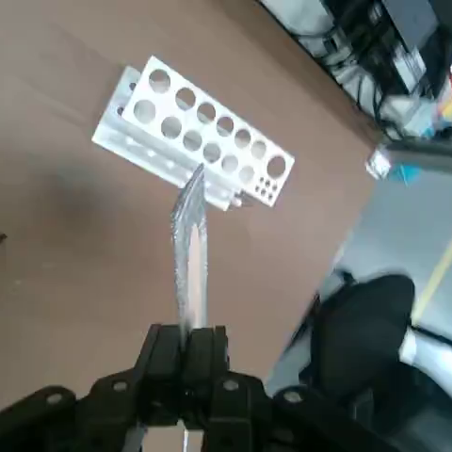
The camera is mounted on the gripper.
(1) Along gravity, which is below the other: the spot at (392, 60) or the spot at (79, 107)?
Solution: spot at (79, 107)
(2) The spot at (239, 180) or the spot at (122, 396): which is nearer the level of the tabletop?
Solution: spot at (239, 180)
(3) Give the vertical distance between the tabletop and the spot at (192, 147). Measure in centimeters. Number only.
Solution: 9.7
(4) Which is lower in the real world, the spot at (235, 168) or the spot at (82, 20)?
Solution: spot at (82, 20)
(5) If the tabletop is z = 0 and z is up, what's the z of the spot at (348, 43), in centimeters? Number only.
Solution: 2.2
